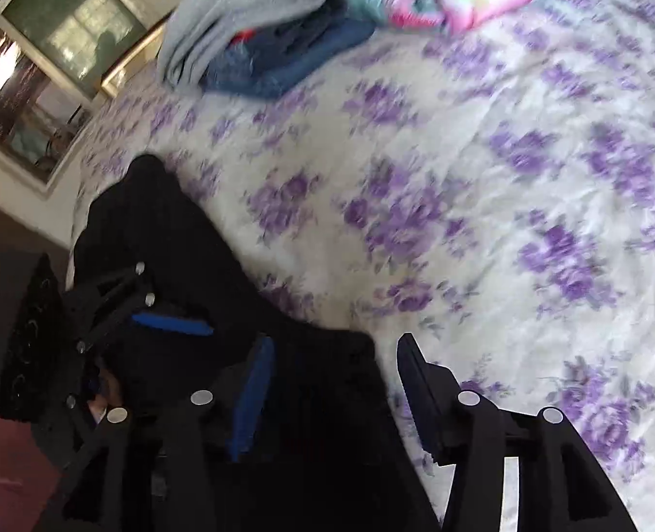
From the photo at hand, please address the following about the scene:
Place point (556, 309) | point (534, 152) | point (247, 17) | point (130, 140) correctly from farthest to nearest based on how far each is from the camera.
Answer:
1. point (130, 140)
2. point (247, 17)
3. point (534, 152)
4. point (556, 309)

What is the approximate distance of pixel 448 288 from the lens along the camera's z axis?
13.7cm

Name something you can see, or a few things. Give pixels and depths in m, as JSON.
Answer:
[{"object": "floral bed", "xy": [527, 176], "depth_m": 0.136}]

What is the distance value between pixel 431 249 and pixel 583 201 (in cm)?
9.6

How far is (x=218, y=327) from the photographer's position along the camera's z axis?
0.169m

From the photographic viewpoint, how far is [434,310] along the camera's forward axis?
137 mm

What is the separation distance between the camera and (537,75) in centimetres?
14.9

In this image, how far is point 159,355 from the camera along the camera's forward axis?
0.568ft

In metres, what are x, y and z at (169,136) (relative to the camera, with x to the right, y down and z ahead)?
(-0.199, -0.161, 0.314)

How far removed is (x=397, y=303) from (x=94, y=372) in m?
0.200

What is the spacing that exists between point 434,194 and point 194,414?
15.1cm

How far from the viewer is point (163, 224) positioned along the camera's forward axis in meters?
0.213

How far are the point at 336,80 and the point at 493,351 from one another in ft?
0.735

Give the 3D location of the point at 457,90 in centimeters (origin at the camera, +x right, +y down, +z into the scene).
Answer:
(8.9, -12.2, 16.7)

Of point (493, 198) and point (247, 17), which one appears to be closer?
point (493, 198)

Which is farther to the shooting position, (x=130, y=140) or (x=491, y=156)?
(x=130, y=140)

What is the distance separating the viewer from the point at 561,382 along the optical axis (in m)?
0.099

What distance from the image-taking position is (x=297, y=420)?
0.440 feet
